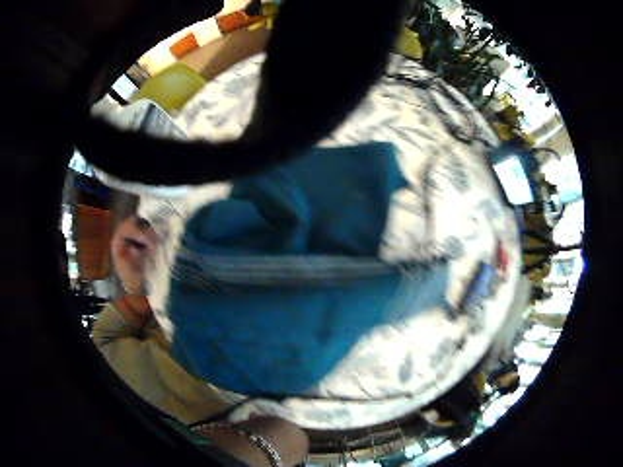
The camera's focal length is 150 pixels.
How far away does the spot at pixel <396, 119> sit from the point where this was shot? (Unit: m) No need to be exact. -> The distance between the lens and the spot at pixel <396, 119> is 0.17 m.
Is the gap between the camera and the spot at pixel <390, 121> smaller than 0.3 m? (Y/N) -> Y
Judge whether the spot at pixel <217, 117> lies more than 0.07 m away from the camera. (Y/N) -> Y
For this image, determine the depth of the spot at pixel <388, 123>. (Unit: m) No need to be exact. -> The distance from the camera to the spot at pixel <388, 123> comes out to 0.17 m.
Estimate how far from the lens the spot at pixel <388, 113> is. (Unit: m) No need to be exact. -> The camera depth at the spot at pixel <388, 113> is 0.17 m.
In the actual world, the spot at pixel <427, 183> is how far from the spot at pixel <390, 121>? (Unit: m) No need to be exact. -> As the crow flies, the spot at pixel <427, 183> to the spot at pixel <390, 121> is 0.10 m.
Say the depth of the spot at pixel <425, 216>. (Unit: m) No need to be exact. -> Looking through the camera, the spot at pixel <425, 216> is about 0.16 m away.
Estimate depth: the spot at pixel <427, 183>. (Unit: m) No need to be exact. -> From the viewpoint of this photo, the spot at pixel <427, 183> is 0.16 m away.
